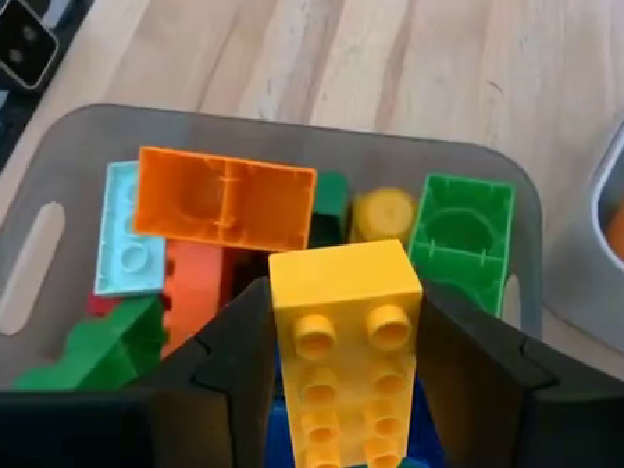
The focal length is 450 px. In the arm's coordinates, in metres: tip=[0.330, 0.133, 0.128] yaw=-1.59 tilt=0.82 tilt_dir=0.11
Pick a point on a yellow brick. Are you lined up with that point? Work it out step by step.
Yellow brick: pixel (345, 342)
Where the gripper would land, going straight down: (341, 297)
Error right in the image ≈ 0.001 m
Error up in the image ≈ -0.012 m
Image right, in the arm's axes = (cos(yaw), sin(yaw)) = (cos(-1.59), sin(-1.59)) = (-0.019, -1.000)
Image up, in the arm's axes = (-sin(yaw), cos(yaw)) = (1.000, -0.019)
Move = error right × image right + error up × image up = 0.001 × (-0.019, -1.000) + (-0.012) × (1.000, -0.019) = (-0.012, -0.001) m
Goal = tip + move = (0.330, 0.133) + (-0.012, -0.001) = (0.318, 0.132) m
Length of the move = √((-0.012)² + (-0.001)²) = 0.012 m
Lined up (within 0.02 m)? 0.012 < 0.02, so yes
